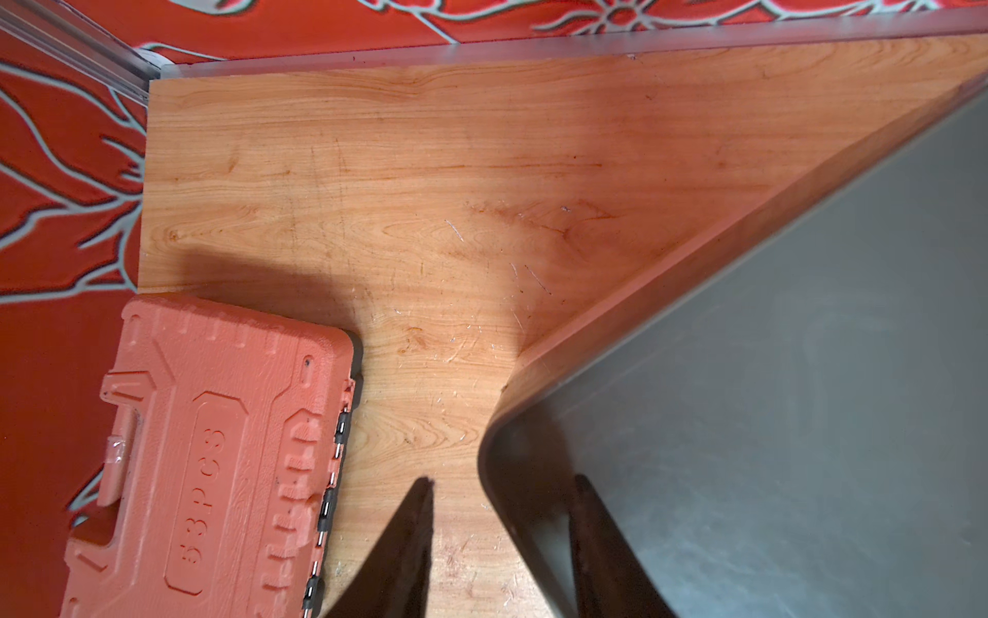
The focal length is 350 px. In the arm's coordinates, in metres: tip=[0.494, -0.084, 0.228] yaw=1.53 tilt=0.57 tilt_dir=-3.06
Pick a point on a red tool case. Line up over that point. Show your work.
Red tool case: at (231, 387)
Where the gripper would land: (499, 495)
Gap right in the image ≈ -0.222 m
Gap up in the image ≈ 0.003 m
Image right, in the arm's axes = (cos(yaw), sin(yaw)) = (cos(1.53), sin(1.53)) = (0.041, 0.999)
Image up, in the arm's axes = (-sin(yaw), cos(yaw)) = (-0.999, 0.041)
Move = gap right · image right + gap up · image up = -0.222 · (0.041, 0.999) + 0.003 · (-0.999, 0.041) = (-0.012, -0.222) m
Goal = tip + move = (0.494, -0.084) + (-0.012, -0.222) = (0.482, -0.306) m
Distance to move = √((-0.012)² + (-0.222)²) = 0.222 m
Lined up before moving (within 0.02 m)? 0.222 ≥ 0.02, so no
